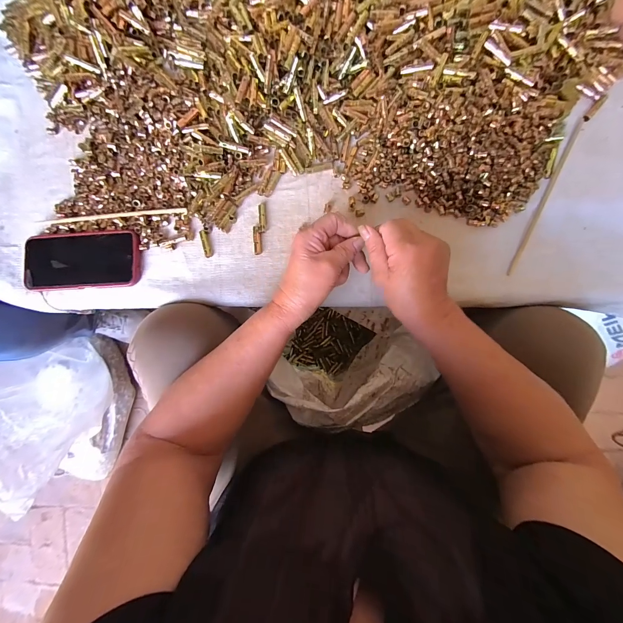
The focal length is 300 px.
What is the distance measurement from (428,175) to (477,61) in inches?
5.35

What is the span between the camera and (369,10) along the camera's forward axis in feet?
1.252

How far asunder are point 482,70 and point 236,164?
1.076 ft

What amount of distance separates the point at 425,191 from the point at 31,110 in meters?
0.571

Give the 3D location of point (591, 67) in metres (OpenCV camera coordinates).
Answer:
(0.358, -0.313, 0.385)

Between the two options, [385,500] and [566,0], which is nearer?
[385,500]

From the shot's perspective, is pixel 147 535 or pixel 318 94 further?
pixel 318 94

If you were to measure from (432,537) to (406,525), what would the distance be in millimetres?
21

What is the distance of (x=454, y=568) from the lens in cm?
21.6

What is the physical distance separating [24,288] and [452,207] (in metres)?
0.612

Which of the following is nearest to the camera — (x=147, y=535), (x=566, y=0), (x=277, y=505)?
(x=147, y=535)

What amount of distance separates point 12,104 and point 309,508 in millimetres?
663

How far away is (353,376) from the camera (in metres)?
0.607

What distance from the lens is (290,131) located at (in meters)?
0.414

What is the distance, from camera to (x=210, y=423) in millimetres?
327

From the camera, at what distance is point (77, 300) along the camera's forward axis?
1.457ft

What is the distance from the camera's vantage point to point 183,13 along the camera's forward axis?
418mm

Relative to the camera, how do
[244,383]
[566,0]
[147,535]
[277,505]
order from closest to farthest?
[147,535], [277,505], [244,383], [566,0]

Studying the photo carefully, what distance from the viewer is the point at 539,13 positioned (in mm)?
370

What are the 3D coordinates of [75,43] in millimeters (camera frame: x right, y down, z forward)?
(-322, -365, 410)

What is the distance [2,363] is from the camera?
2.064 feet

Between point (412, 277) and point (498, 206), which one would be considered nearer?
point (412, 277)

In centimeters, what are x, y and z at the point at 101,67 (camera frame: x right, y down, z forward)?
(-29.4, -34.2, 42.1)
